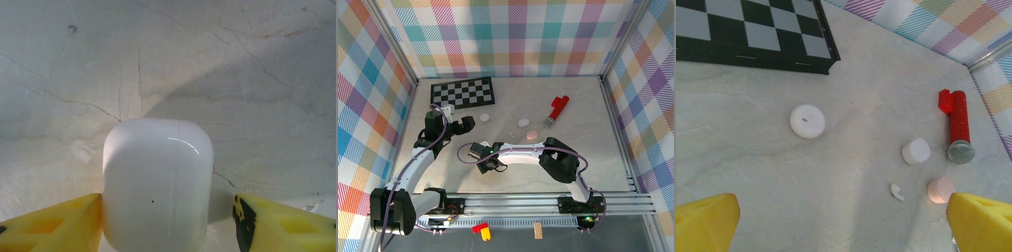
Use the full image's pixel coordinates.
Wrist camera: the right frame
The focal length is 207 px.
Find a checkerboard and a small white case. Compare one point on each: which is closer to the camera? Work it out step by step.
Checkerboard: pixel (755, 31), depth ≈ 26.2 cm
Small white case: pixel (916, 151), depth ≈ 36.2 cm
Depths: 26.2 < 36.2
Closer to the camera: checkerboard
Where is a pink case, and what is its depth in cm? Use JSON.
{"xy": [941, 189], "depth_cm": 35.5}
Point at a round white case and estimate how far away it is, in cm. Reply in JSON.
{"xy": [807, 121], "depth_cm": 27.3}
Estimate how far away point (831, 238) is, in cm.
24.7
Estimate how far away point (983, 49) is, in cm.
74.7
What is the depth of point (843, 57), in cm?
40.3
